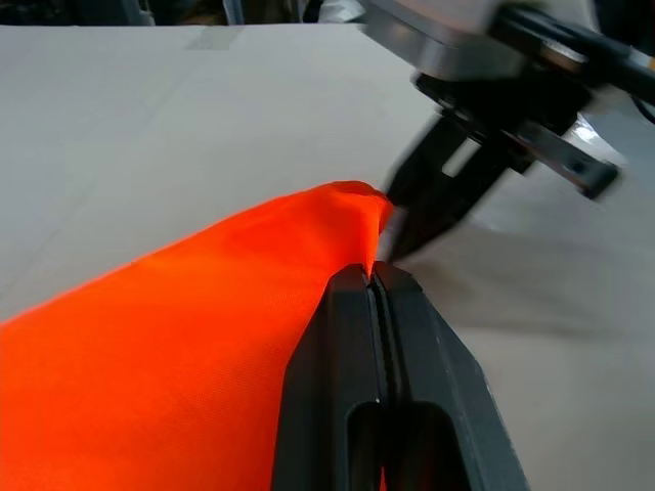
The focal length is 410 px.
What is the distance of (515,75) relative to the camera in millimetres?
138

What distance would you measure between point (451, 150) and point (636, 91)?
3.15 inches

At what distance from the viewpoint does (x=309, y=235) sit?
0.143 metres

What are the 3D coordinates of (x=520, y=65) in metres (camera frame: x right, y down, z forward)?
(0.064, -0.061, 0.133)

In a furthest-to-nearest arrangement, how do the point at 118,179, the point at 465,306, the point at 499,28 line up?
1. the point at 118,179
2. the point at 465,306
3. the point at 499,28

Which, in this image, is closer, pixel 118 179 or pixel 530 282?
pixel 530 282

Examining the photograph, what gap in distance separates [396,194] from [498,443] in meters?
0.148

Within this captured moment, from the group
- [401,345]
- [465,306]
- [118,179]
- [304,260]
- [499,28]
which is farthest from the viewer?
[118,179]

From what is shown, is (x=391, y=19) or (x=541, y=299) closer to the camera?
(x=391, y=19)

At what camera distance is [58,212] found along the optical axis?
0.856ft

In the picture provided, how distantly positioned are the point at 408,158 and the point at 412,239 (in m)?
0.039

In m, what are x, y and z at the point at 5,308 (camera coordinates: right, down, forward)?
(-0.166, 0.032, 0.203)

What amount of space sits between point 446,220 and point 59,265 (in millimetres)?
212

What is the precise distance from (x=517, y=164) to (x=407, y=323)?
4.89 inches

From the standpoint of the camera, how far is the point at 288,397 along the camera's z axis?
0.201 feet

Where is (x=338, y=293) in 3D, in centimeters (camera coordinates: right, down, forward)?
(0.2, 0.9, 7.5)

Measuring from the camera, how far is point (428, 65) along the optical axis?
119mm

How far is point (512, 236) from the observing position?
220 millimetres

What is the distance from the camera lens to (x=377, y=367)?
0.062m

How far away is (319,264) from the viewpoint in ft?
0.457

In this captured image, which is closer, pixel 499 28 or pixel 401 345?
pixel 401 345

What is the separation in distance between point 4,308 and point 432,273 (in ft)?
0.720

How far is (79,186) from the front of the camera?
280mm
